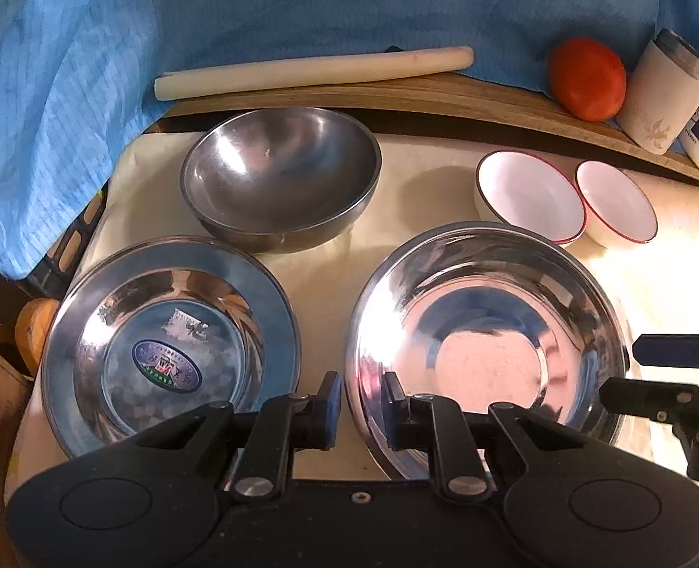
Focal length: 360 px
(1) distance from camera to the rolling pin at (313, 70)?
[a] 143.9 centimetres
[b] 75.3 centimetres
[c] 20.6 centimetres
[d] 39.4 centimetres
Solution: [c] 20.6 centimetres
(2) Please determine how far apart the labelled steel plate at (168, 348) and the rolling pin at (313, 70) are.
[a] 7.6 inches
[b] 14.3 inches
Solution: [a] 7.6 inches
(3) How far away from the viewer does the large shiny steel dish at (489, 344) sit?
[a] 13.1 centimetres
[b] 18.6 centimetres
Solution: [b] 18.6 centimetres
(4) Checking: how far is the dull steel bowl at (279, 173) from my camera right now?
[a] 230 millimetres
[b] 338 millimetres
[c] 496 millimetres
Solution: [a] 230 millimetres
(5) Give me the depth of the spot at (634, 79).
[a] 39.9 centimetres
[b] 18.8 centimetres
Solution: [b] 18.8 centimetres
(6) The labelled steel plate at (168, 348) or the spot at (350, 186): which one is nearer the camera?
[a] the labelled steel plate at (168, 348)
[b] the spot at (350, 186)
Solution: [a] the labelled steel plate at (168, 348)
